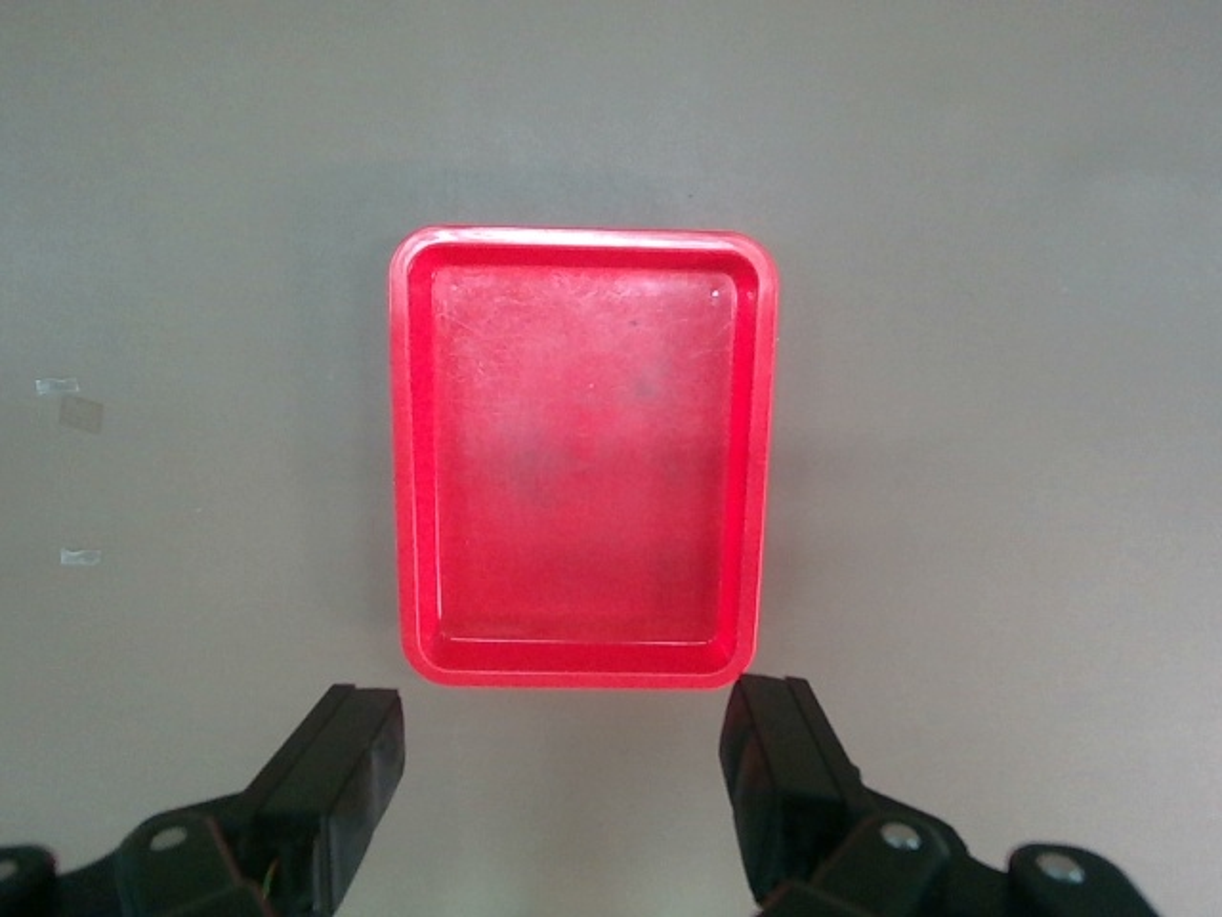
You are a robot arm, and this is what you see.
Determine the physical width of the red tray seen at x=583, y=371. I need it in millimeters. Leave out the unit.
261
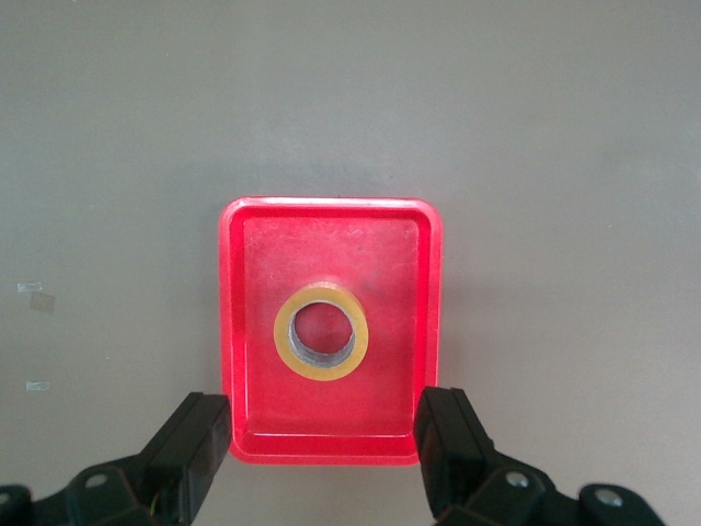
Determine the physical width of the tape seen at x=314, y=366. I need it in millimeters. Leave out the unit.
111
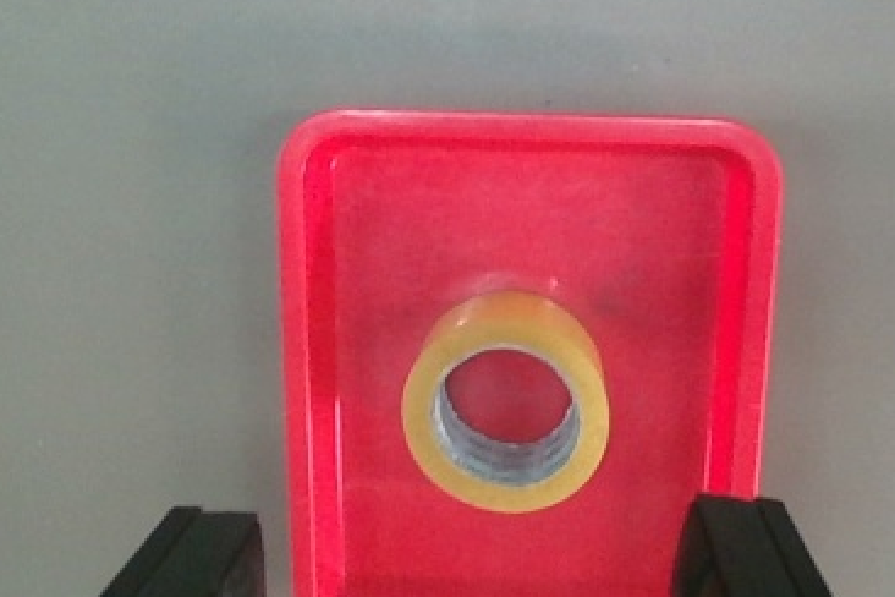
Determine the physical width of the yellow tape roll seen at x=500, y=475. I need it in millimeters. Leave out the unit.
109
